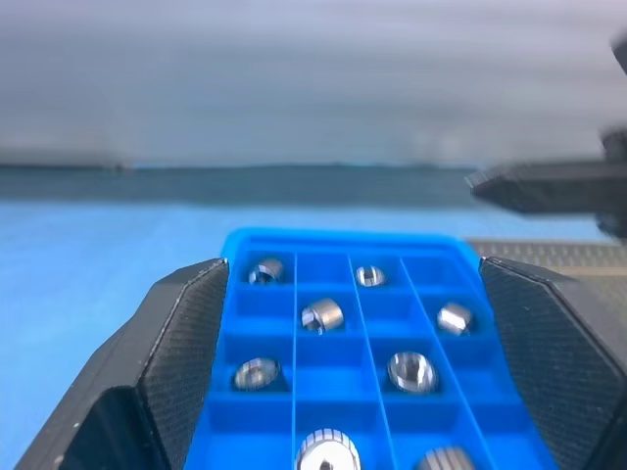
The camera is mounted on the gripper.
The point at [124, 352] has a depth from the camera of 6.3 centimeters.
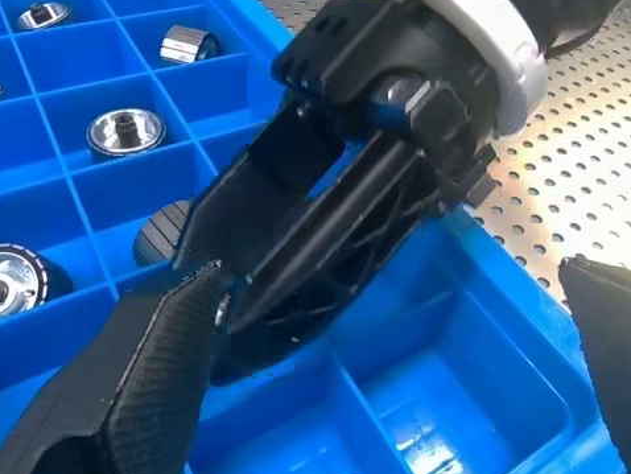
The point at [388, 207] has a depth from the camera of 12.0 centimeters.
